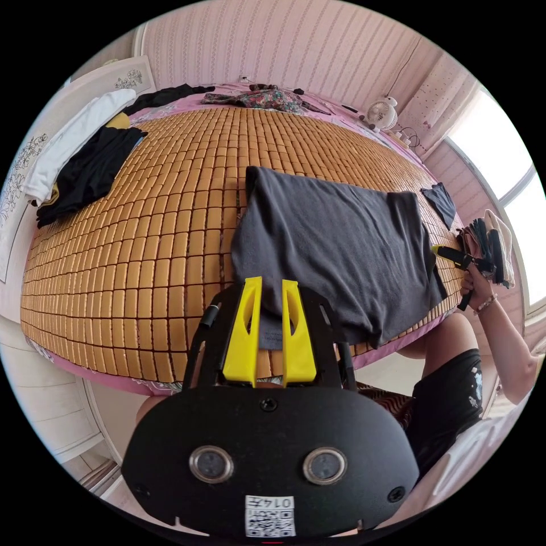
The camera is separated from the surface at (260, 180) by 10.4 inches.
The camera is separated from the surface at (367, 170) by 17.7 inches.
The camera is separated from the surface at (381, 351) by 10.3 inches.
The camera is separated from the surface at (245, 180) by 11.7 inches.
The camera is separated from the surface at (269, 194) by 10.3 inches.
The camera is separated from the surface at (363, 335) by 9.4 inches.
